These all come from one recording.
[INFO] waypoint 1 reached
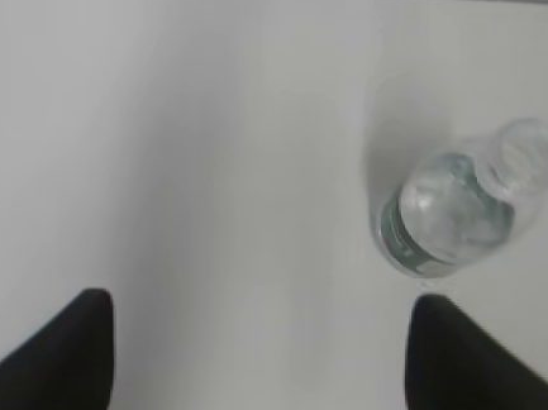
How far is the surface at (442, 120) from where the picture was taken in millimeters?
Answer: 433 mm.
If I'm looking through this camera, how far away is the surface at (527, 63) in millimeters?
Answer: 447 mm.
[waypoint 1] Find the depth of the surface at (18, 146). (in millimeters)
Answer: 422 mm.
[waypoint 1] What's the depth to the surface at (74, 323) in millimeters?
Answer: 100 mm.
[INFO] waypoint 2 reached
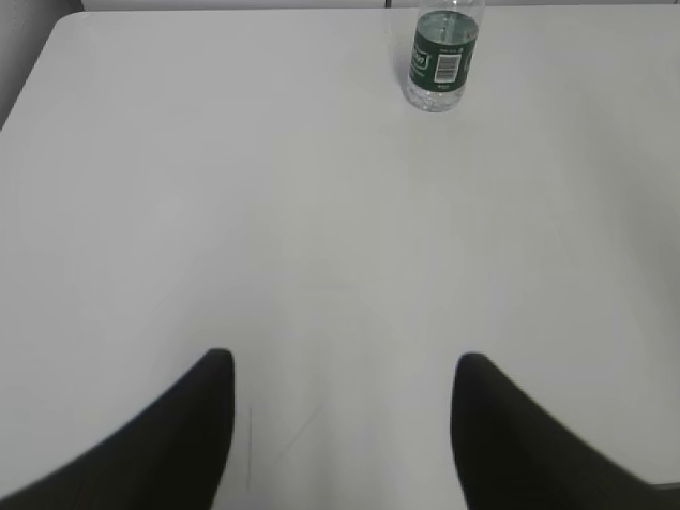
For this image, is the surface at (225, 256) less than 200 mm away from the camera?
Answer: No.
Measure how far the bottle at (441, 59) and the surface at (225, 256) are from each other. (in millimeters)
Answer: 267 mm.
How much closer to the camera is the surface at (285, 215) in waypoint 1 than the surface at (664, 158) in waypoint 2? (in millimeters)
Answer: 82 mm.
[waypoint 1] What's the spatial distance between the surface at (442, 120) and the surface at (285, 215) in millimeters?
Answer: 129 mm.
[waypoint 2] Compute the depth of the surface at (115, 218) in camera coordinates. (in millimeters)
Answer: 438 mm.
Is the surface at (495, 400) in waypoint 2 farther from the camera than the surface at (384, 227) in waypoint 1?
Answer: No.
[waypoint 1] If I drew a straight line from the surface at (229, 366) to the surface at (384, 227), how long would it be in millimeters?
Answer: 125 mm.
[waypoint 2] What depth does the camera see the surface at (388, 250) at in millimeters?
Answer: 421 mm.
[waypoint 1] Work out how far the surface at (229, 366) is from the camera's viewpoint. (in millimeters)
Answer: 383 mm.
